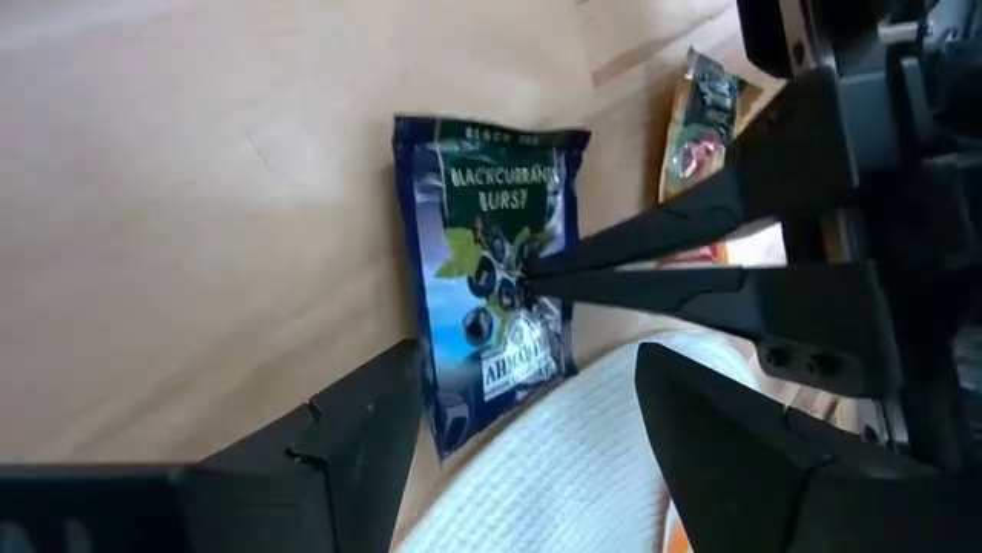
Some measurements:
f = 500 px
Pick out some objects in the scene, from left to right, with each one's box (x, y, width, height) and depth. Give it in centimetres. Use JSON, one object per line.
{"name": "blue tea bag packet", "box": [393, 117, 196, 341], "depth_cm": 11.7}
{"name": "white textured cloth", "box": [396, 330, 362, 223], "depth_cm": 16.8}

